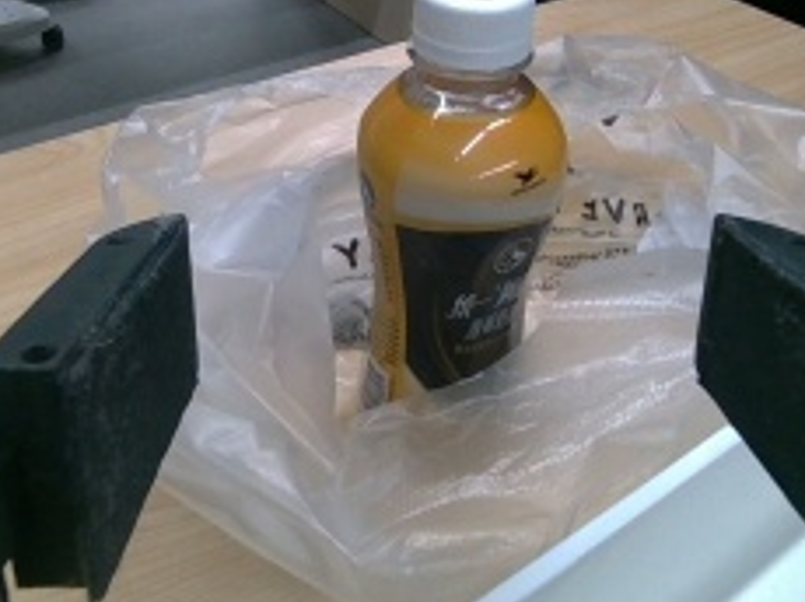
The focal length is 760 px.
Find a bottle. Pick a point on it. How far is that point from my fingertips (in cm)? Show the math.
Where the fingertips would meet: pixel (433, 271), depth ~ 11.4 cm
Bottle: pixel (463, 141), depth ~ 19.1 cm
Forward = object depth - fingertip depth = 19.1 - 11.4 = 7.7 cm
Right of the fingertips ~ 1.4 cm
Down from the fingertips ~ -2.7 cm
Straight-line distance = sqrt(forward**2 + right**2 + down**2) = sqrt(7.7**2 + 1.4**2 + (-2.7)**2) = 8.3 cm
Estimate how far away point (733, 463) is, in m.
0.190
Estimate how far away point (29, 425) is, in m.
0.066
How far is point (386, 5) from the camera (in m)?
1.794
